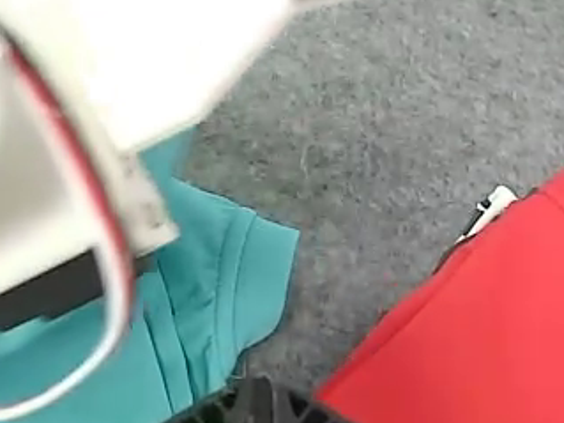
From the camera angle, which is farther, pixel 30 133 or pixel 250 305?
pixel 250 305

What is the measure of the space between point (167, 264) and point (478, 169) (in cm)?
18.5

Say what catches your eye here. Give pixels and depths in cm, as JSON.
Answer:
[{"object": "folded red shirt", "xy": [554, 379], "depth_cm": 31.3}]

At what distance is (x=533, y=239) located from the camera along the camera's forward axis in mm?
330

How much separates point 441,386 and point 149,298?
119 mm

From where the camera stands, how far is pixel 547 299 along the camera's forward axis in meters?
0.32

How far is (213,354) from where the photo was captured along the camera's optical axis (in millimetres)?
308

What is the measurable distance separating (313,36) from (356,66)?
0.03 m

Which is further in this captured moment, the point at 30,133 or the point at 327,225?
the point at 327,225

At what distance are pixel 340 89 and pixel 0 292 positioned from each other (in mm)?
296

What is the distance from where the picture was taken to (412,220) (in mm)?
392

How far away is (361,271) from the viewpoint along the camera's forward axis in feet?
1.22

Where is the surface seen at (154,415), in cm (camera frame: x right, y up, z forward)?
(-4.8, -7.6, 29.7)

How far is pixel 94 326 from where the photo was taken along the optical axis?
309 millimetres

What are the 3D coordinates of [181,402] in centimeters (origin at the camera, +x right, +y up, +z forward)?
(-3.8, -7.3, 30.1)

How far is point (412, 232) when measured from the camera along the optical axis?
38.9 centimetres

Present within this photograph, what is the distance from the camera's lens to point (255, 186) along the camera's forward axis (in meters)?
0.37

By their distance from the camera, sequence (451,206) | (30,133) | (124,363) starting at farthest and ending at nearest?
(451,206) > (124,363) > (30,133)
